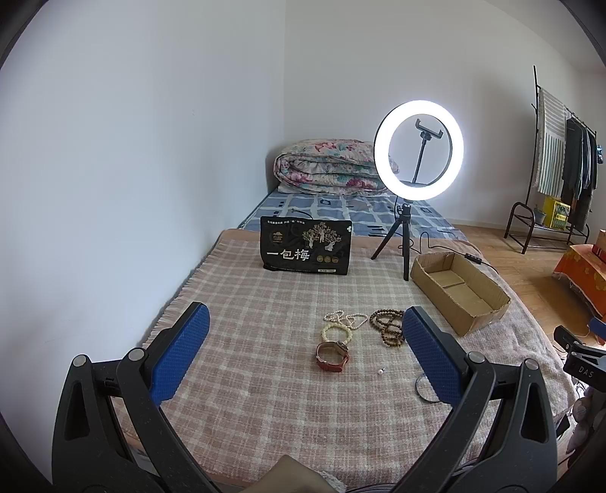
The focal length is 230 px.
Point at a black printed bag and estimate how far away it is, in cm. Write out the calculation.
Position in the image: (306, 247)
Opposite edges: (260, 243), (350, 248)
Apparent size = sqrt((350 - 260)^2 + (248 - 243)^2) = 90 px
True size: about 23.5 cm
Distance from the camera = focal length * true size / apparent size = 230 * 23.5 / 90 = 60.1 cm
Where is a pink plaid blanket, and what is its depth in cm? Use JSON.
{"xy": [246, 379], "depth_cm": 33.3}
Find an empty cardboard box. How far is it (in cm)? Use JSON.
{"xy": [460, 292], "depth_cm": 51.0}
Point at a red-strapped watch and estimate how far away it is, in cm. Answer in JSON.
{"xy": [332, 357], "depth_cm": 38.0}
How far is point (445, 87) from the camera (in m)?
1.338
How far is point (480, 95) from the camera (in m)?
1.286
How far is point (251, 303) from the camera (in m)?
0.504
